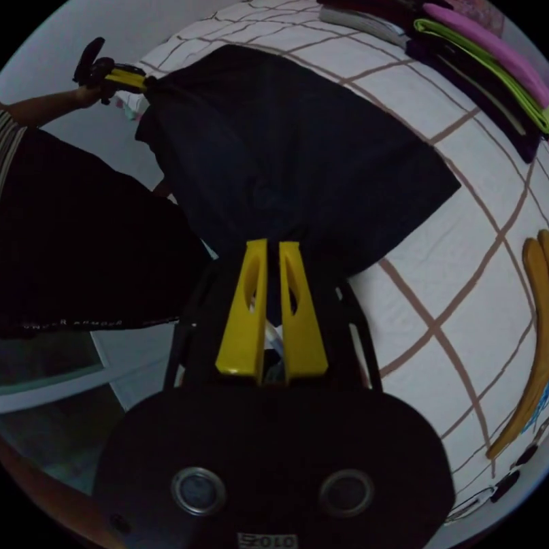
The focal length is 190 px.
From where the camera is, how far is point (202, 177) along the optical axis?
311 mm

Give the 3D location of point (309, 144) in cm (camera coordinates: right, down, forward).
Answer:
(5.7, -21.1, 26.2)

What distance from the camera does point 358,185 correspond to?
0.810ft

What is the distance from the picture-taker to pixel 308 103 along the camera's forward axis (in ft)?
0.867

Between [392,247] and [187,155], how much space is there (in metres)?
0.408

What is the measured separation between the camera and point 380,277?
24.0cm

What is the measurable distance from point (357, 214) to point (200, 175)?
11.19 inches

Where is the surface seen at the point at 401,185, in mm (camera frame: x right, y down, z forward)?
(194, -135, 233)

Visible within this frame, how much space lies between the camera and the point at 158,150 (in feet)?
1.235

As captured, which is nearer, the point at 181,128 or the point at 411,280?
the point at 411,280

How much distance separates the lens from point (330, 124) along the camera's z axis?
256 mm

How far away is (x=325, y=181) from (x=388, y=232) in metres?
0.119

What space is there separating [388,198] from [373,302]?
153 mm

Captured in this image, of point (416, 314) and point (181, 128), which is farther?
point (181, 128)

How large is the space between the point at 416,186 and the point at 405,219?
6.4 cm

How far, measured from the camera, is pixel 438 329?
8.42 inches

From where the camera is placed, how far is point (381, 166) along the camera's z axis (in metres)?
0.239

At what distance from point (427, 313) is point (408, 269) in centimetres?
7.4

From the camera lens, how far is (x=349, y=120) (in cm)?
24.8

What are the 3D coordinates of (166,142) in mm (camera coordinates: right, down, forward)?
(-265, -316, 350)
